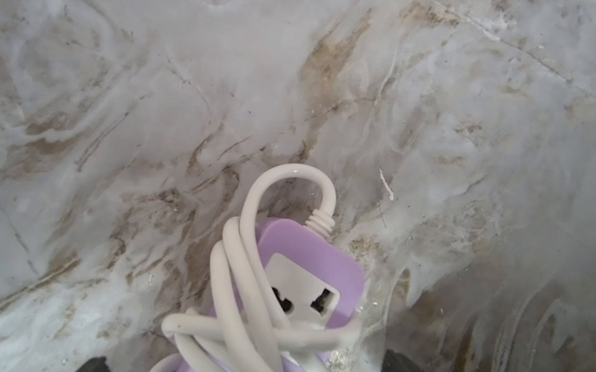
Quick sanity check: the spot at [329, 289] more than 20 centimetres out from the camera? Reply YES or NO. NO.
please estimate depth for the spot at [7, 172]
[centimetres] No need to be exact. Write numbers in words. Fourteen centimetres.
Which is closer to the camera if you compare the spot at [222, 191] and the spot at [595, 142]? The spot at [222, 191].
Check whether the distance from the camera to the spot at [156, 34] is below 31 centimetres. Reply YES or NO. YES.
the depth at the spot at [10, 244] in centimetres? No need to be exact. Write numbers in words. Fourteen centimetres.
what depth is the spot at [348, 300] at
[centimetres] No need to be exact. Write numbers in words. Fourteen centimetres.
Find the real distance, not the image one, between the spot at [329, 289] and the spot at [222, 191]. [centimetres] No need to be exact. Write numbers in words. Eight centimetres.
